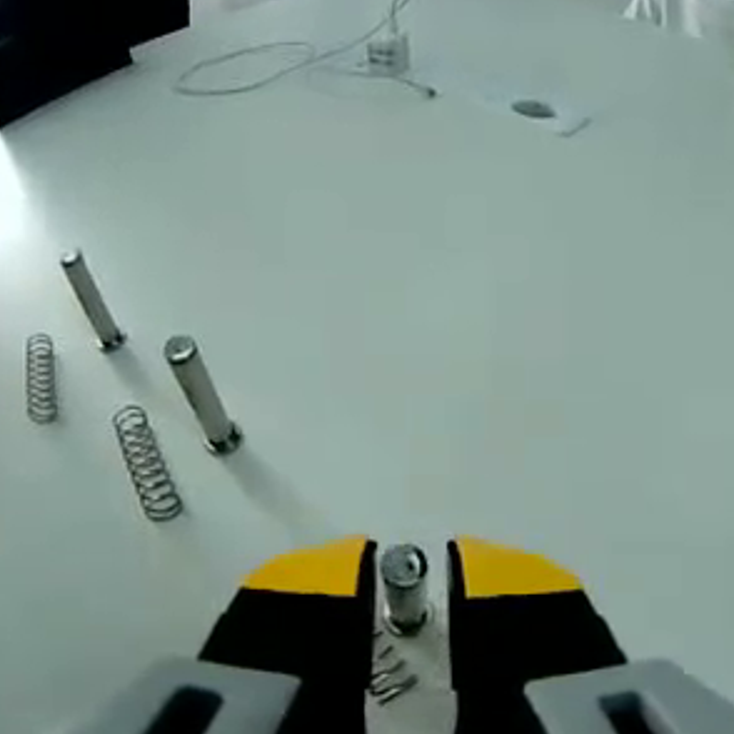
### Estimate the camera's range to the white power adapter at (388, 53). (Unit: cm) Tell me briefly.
Roughly 48.9 centimeters from the viewpoint.

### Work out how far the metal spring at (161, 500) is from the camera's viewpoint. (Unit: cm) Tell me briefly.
17.8 centimeters or so.

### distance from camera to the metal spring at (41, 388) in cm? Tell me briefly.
Maybe 21.5 centimeters.

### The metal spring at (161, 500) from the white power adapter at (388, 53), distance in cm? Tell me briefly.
45.3 centimeters

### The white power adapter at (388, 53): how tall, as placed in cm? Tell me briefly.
It stands 4.0 centimeters high.

